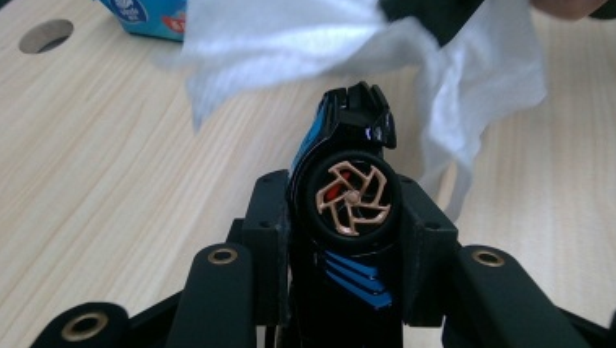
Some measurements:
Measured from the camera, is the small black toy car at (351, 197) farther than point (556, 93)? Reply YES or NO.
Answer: NO.
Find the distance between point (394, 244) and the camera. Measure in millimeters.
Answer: 89mm.
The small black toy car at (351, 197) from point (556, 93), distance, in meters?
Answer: 0.206m.
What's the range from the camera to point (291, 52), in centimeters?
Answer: 9.4cm.
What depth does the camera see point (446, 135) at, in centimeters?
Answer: 10.1cm.
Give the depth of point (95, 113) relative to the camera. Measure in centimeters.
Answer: 25.7cm.
